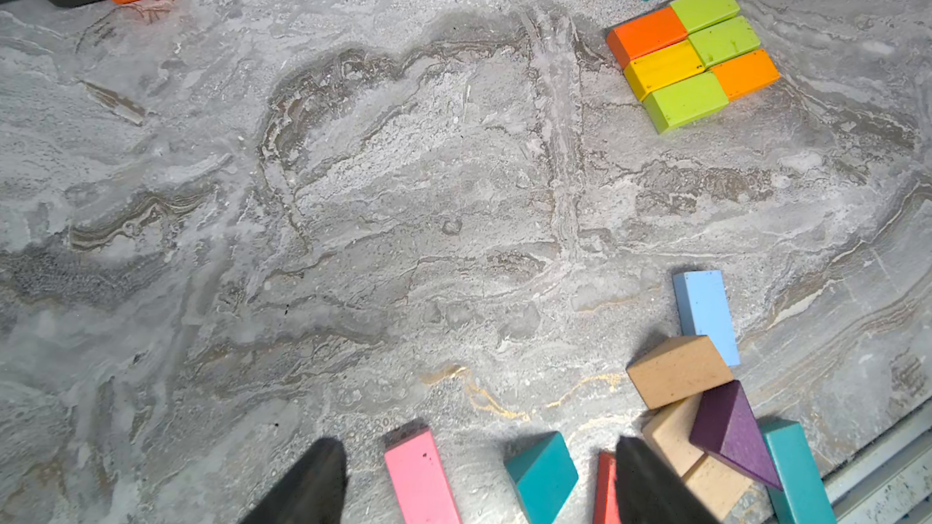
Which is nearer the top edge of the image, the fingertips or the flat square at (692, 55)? the flat square at (692, 55)
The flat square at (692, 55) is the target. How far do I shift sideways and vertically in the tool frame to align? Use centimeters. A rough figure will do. right by 17 cm and up by 5 cm
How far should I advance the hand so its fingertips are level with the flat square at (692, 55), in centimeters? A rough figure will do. 29 cm
